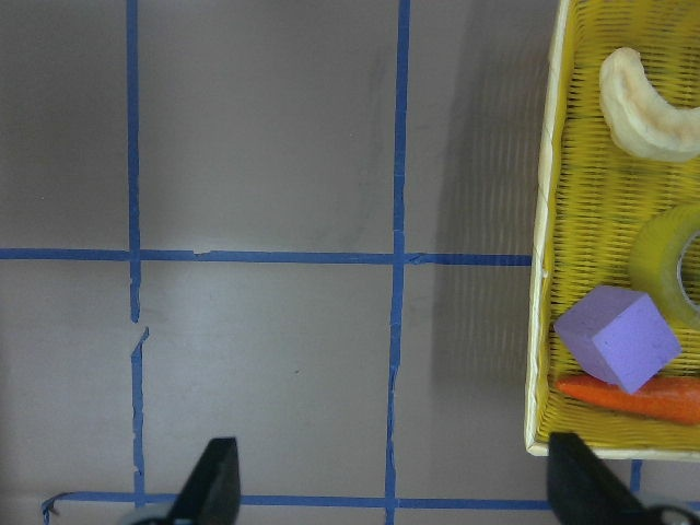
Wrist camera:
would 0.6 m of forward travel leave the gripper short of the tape nope
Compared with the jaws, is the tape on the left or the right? right
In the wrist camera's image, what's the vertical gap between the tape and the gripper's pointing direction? up: 0.050 m
